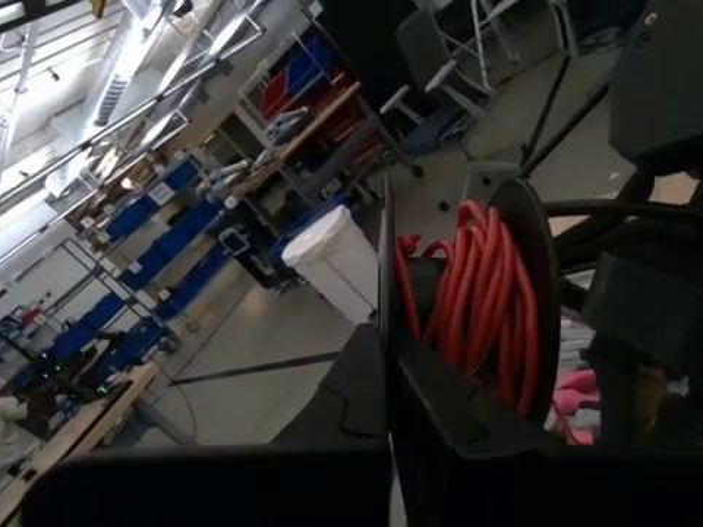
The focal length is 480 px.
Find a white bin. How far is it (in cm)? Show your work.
Position in the image: (331, 256)
Opposite edges: (320, 292), (365, 240)
Size in the image = √((365 - 320)² + (292 - 240)²) = 69 px
Real size ≈ 39.2 cm
Distance = focal length × real size / size in the image = 480 × 39.2 / 69 = 272.7 cm
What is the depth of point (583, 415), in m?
0.418
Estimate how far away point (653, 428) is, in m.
0.221
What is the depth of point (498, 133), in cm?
354.3
